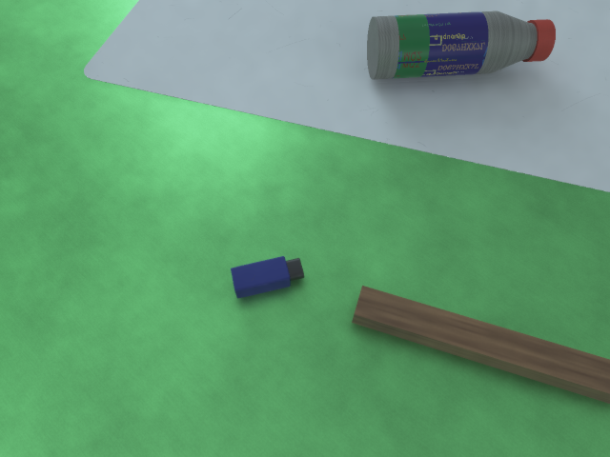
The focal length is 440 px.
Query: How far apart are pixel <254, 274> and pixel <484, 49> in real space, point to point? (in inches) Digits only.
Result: 9.2
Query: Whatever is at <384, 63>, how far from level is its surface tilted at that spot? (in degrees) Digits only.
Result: 80
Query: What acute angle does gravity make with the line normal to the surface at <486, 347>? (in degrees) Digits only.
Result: 0
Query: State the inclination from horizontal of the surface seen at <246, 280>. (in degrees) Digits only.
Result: 0
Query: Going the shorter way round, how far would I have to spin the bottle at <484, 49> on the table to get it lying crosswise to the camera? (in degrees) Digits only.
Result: 4
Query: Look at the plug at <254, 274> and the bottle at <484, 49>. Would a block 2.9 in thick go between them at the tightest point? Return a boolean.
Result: true
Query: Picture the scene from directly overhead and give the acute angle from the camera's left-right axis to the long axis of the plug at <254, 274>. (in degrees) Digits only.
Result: 14
